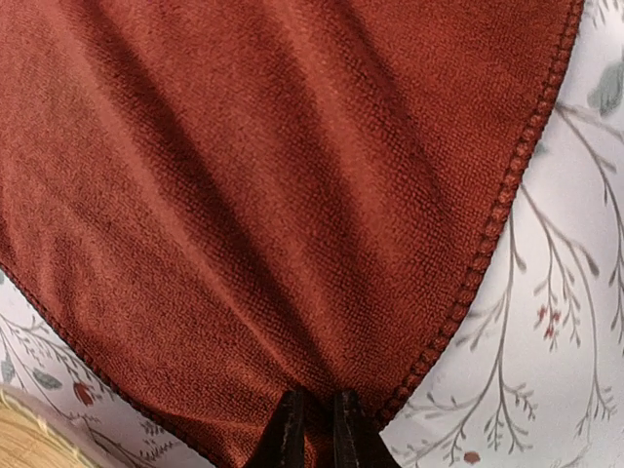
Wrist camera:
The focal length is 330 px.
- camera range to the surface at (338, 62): 0.077 m
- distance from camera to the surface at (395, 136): 0.079 m
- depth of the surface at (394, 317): 0.086 m
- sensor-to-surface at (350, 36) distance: 0.076 m
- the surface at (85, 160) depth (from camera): 0.091 m
